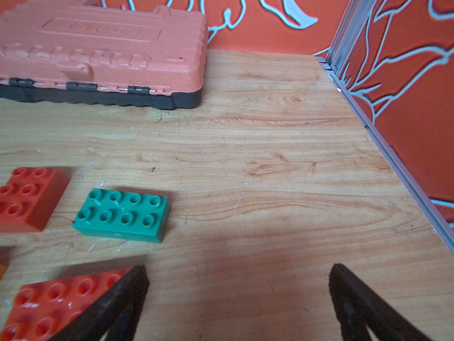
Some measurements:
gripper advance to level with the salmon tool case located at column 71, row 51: 17.6 centimeters.
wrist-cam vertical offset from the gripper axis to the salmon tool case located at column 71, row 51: 10.0 centimeters up.
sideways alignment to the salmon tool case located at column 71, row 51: 18.7 centimeters to the left.
